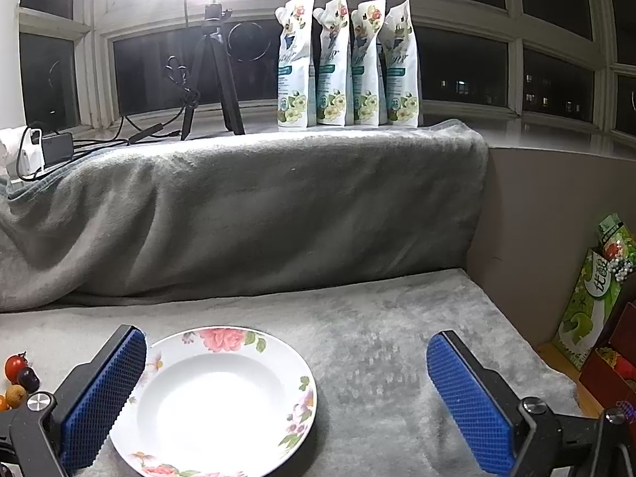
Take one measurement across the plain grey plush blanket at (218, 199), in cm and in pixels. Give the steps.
True size ≈ 20.1 cm
Endpoints: (214, 138), (226, 296)
Size in pixels = √((226 - 214)² + (296 - 138)²) = 158 px
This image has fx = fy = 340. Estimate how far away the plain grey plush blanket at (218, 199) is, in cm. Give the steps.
Distance from the camera = focal length × true size / size in pixels = 340 × 20.1 / 158 = 43.3 cm
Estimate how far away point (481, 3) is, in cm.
93.5
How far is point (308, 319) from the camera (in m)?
0.39
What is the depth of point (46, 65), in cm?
74.4
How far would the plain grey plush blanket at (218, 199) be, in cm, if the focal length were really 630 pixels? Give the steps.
Distance from the camera = focal length × true size / size in pixels = 630 × 20.1 / 158 = 80.1 cm
